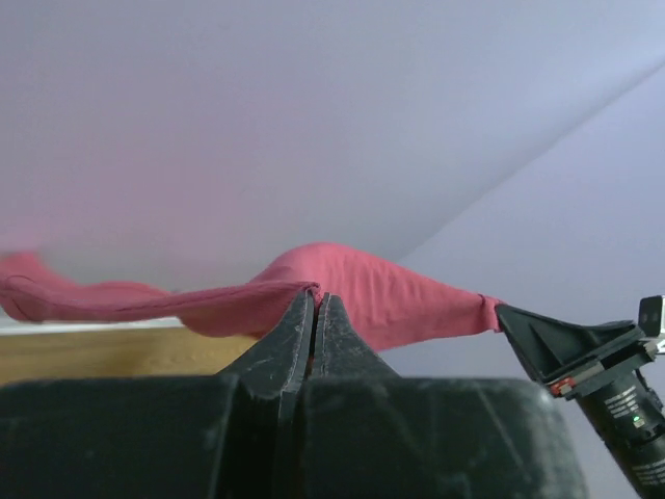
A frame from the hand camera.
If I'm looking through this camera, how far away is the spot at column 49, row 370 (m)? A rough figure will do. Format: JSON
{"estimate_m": 0.55}

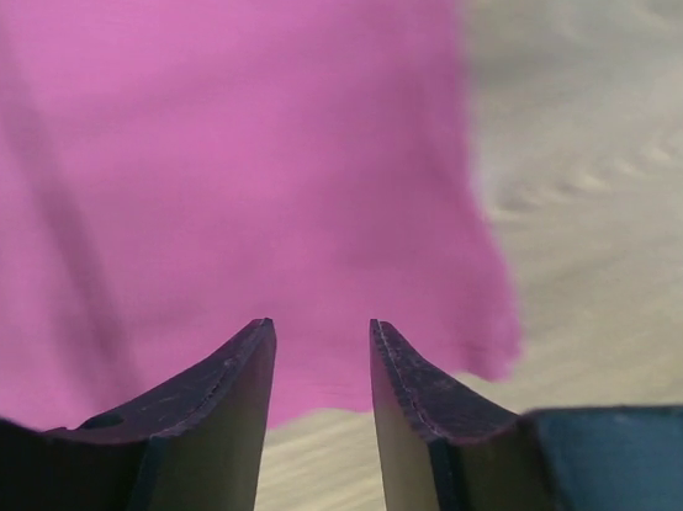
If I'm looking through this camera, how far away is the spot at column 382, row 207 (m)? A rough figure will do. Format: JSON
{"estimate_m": 0.22}

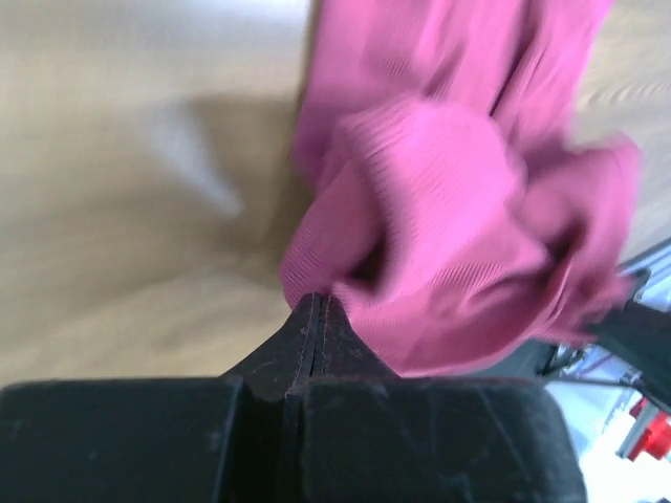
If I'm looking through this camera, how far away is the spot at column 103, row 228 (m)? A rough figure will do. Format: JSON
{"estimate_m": 0.13}

